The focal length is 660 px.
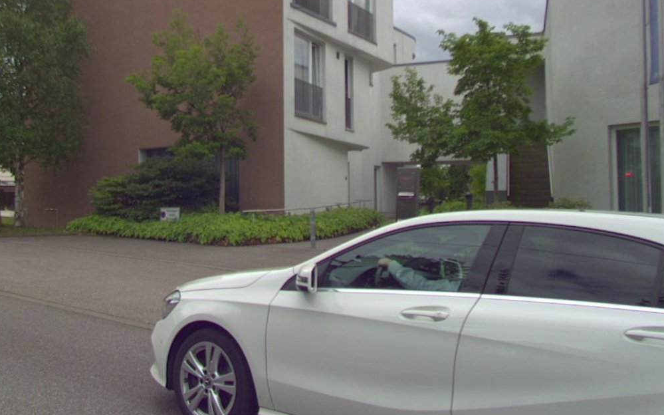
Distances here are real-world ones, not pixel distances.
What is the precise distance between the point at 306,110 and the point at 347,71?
4048 millimetres

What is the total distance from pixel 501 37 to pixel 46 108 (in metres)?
14.7

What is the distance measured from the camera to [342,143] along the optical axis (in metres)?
22.9

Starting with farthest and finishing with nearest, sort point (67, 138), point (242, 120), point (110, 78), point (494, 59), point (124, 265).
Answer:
point (110, 78) > point (67, 138) > point (242, 120) > point (494, 59) > point (124, 265)

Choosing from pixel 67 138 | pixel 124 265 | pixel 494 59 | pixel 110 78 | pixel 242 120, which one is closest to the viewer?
pixel 124 265

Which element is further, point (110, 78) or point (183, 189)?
point (110, 78)

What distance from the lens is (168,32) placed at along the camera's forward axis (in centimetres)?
2159

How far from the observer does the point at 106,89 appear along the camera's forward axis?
921 inches

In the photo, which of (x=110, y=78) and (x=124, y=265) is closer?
(x=124, y=265)

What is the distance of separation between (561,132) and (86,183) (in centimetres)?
1626

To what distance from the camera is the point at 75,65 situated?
2057cm

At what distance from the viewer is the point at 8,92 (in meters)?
20.9

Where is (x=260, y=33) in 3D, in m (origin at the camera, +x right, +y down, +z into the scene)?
(-2.11, -5.00, 19.33)

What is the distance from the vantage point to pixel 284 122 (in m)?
18.9

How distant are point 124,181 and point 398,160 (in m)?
17.2

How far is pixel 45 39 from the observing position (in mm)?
19657

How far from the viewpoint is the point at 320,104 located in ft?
70.6

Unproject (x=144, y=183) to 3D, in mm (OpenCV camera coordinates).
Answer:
(-5435, -662, 18720)

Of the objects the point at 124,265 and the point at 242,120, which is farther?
the point at 242,120

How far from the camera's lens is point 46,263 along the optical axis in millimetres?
13636

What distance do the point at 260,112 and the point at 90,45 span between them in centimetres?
904

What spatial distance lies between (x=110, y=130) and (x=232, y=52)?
8.29 m

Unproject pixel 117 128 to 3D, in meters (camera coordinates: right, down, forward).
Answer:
(-7.70, -2.76, 23.01)
